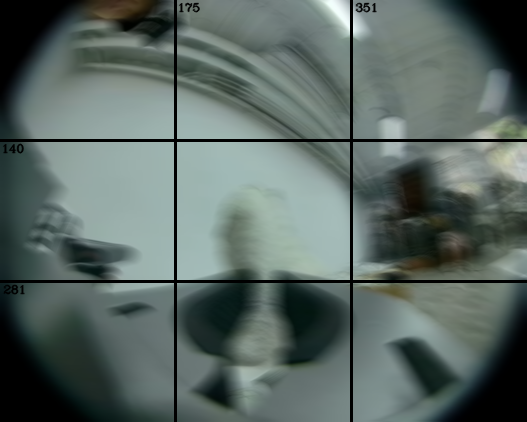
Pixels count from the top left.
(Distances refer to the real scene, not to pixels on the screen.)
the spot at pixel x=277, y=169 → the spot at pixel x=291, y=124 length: 2.7 ft
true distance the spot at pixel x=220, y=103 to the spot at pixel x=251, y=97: 1.1 ft
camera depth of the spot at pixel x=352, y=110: 4.8 ft
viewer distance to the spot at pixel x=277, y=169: 4.2 ft
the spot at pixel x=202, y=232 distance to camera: 2.2 ft
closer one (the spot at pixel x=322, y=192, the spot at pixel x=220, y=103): The spot at pixel x=220, y=103
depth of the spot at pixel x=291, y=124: 5.0 ft
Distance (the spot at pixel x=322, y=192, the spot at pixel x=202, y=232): 5.9 ft
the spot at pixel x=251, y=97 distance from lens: 3.7 ft
